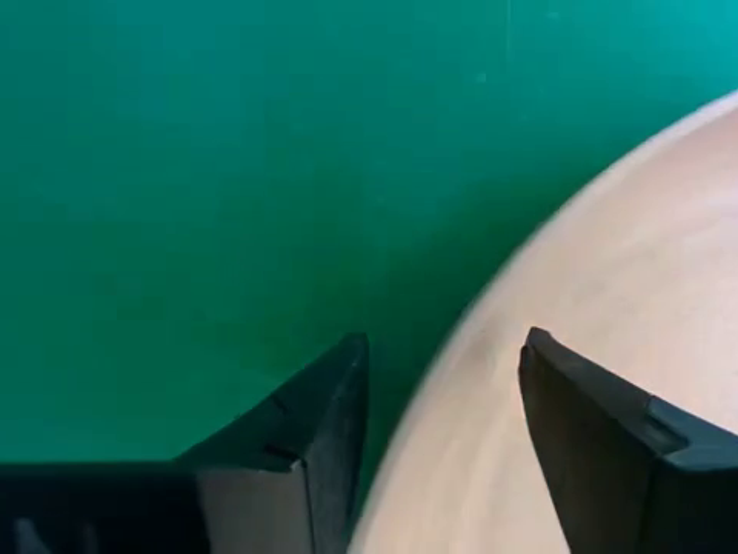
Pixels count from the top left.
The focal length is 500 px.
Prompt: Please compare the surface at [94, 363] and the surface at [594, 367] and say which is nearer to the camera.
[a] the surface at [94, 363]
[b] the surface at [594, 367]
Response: b

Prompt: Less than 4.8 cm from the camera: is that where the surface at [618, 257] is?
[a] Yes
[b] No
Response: b

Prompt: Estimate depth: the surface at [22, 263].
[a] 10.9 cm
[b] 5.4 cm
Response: a

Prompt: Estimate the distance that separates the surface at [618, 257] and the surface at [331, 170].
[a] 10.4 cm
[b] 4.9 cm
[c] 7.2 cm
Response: c

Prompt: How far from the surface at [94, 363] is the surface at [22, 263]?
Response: 2.5 cm.

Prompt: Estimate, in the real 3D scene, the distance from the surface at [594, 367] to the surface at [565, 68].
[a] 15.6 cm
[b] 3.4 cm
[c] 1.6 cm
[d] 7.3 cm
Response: d

